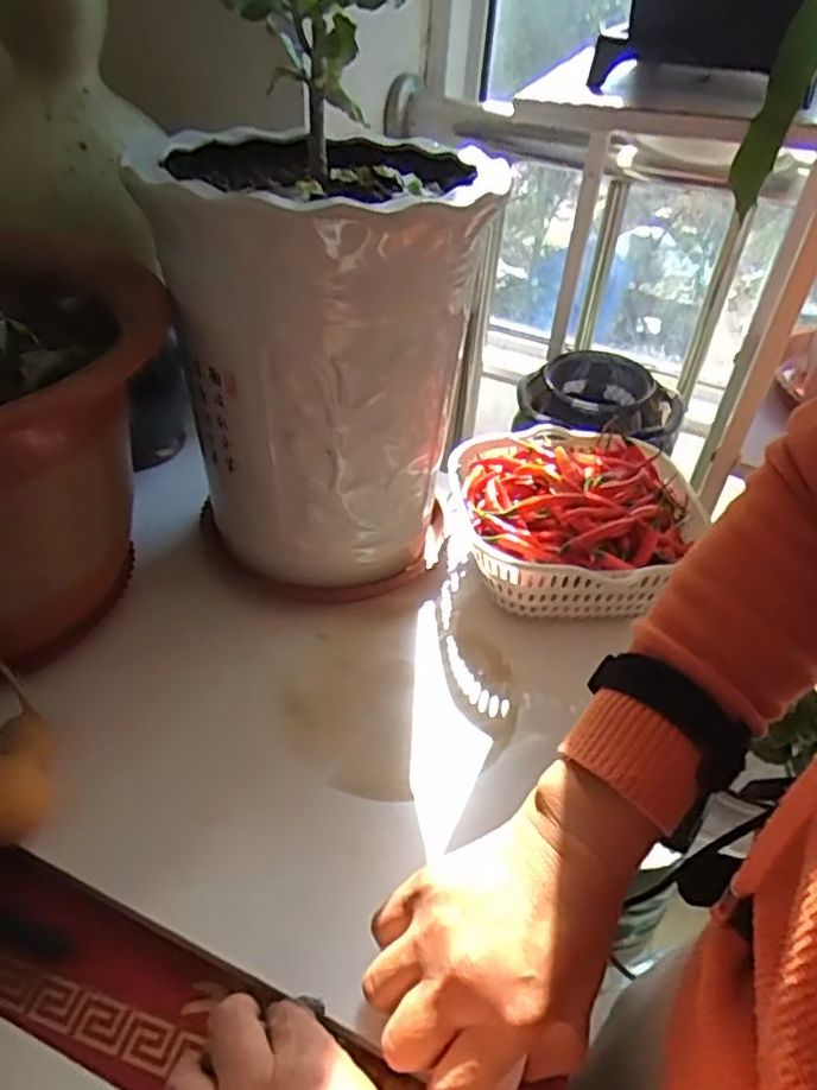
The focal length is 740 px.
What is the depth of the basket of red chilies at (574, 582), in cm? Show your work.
Endpoints: (458, 518), (709, 520)
Real span ~ 20.3 cm
Apparent span = sqrt((709 - 458)**2 + (520 - 518)**2) = 251 px
Distance = focal length * real span / apparent span = 740 * 20.3 / 251 = 59.8 cm
